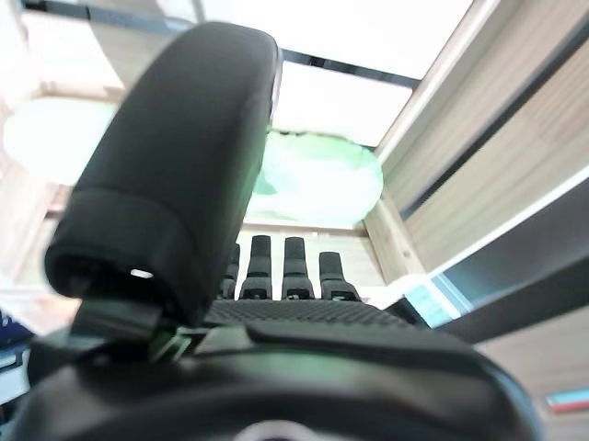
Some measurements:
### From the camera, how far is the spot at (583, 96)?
~15.8 cm

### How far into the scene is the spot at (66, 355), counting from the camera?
~5.2 cm

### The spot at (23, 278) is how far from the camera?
~20.8 cm

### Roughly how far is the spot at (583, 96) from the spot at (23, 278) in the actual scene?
~38.9 cm

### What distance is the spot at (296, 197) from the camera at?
~25.2 cm

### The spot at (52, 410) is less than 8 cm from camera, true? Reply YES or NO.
YES

